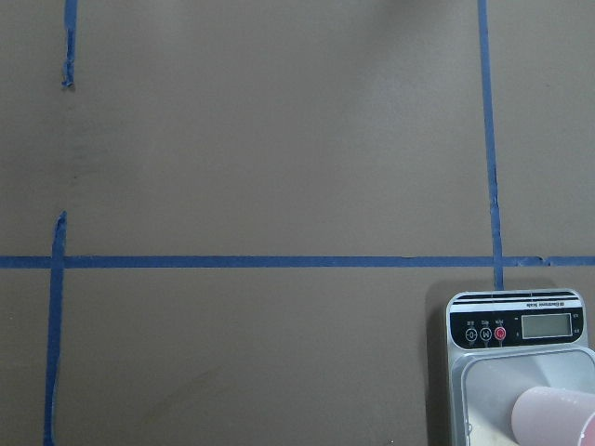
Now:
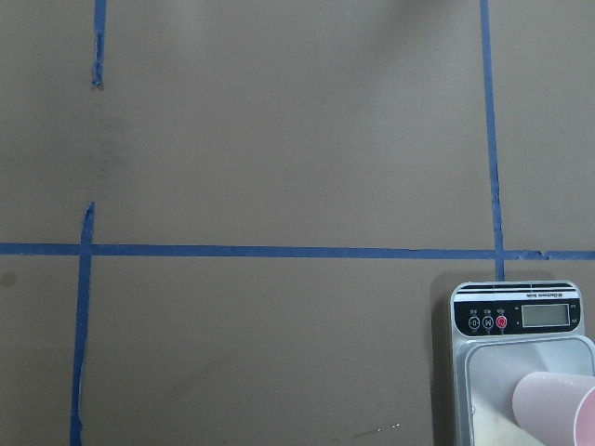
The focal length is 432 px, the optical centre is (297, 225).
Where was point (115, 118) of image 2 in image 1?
[88, 121]
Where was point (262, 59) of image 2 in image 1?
[245, 56]
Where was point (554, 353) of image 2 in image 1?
[556, 366]
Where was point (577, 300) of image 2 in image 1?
[580, 309]
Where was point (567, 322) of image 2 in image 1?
[569, 333]
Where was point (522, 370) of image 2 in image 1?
[522, 384]
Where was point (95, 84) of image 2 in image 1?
[65, 84]
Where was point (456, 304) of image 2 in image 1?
[452, 315]
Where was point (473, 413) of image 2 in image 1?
[470, 430]
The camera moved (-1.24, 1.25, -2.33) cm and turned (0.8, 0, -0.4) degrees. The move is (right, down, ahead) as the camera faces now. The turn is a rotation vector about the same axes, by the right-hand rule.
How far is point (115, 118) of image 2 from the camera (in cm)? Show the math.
Match in image 1: (88, 121)
Lens distortion: small
Without the rotation = (88, 121) rotated by (-0.8, 0, 0.4) degrees = (89, 126)
Shift in x = 89 - 115 = -26 px
Pixels from centre = 89 - 297 = -208 px
Depth = (focal length * move right - pixels from centre * move ahead) / shift = (432 * (-1.24) - (-208) * (-2.33)) / (-26) = (-535.68 - 484.64) / (-26) = -1020.32 / (-26) = 39.2 cm
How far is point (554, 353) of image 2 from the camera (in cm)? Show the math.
Match in image 1: (556, 366)
Lens distortion: small
Without the rotation = (556, 366) rotated by (-0.8, 0, 0.4) degrees = (556, 375)
Shift in y = 375 - 353 = 22 px
Pixels from centre = 375 - 225 = 150 px
Depth = (focal length * move down - pixels from centre * move ahead) / shift = (432 * 1.25 - 150 * (-2.33)) / 22 = (540 - (-349.5)) / 22 = 889.5 / 22 = 40.4 cm
